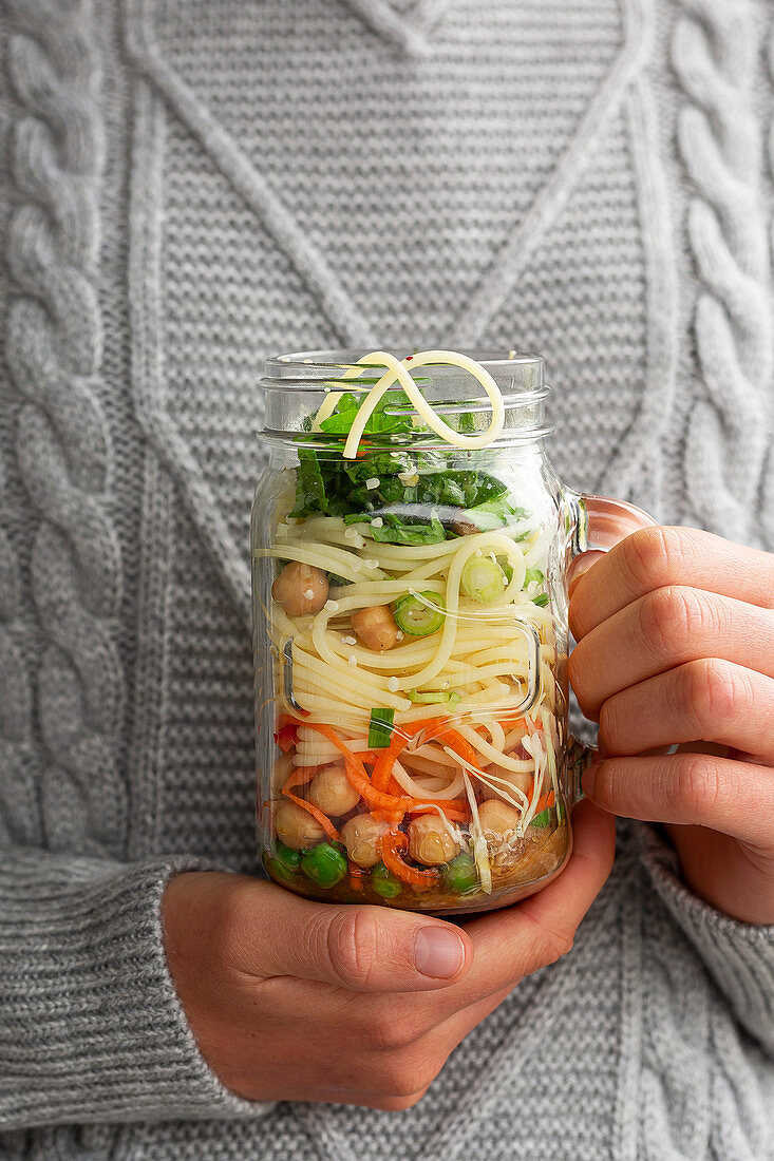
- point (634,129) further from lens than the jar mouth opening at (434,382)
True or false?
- true
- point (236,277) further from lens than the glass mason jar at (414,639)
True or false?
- true
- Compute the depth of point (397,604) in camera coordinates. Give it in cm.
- 29.3cm
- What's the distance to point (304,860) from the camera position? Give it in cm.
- 31.2cm
